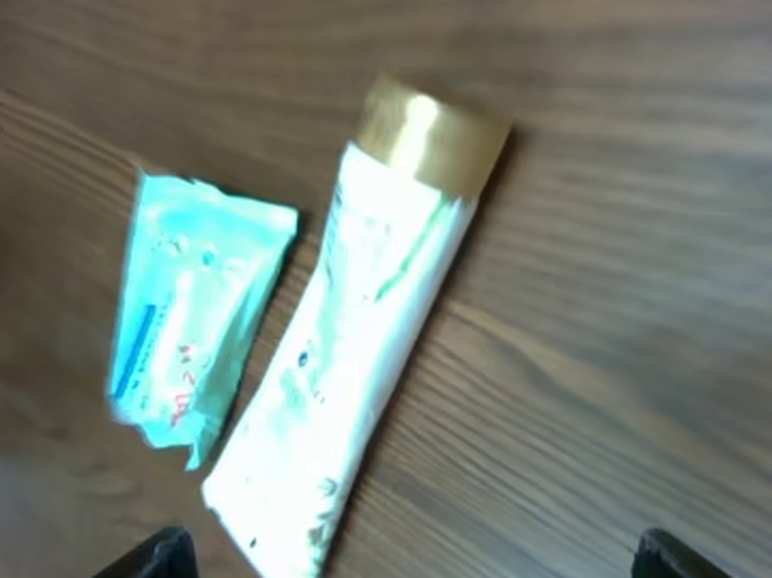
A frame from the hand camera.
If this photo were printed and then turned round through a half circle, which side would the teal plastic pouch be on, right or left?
right
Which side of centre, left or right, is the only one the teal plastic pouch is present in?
left
